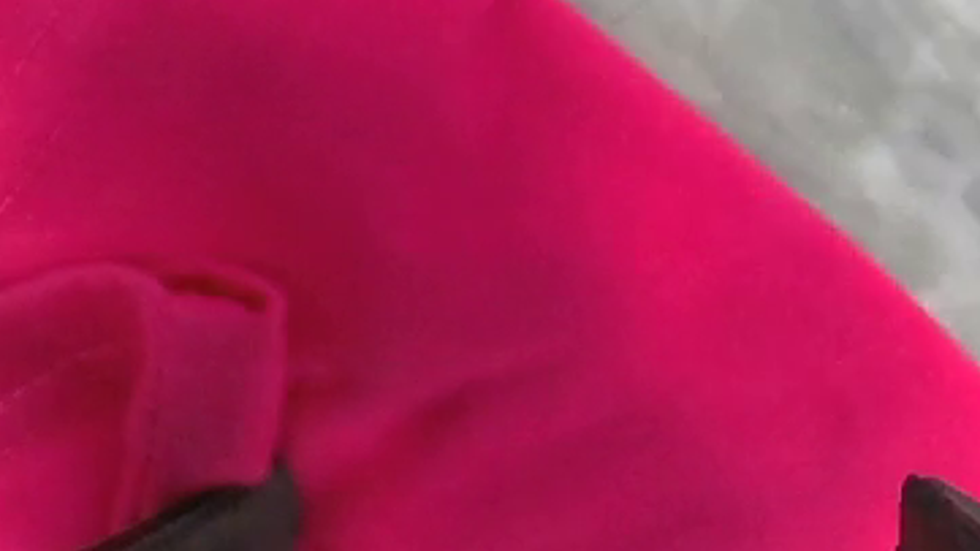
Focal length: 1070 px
- L/R offset to the cloth @ [229, 164]: left: 4.4 centimeters
- the cloth @ [229, 164] camera distance: 13.0 centimeters
